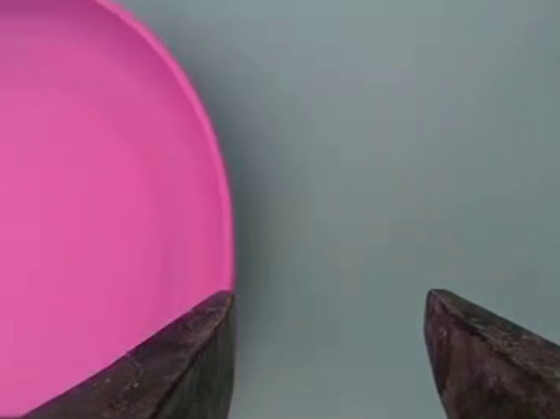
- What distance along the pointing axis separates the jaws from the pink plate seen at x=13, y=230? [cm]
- 7.4 cm
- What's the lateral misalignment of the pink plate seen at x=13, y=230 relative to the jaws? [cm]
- left: 11.2 cm
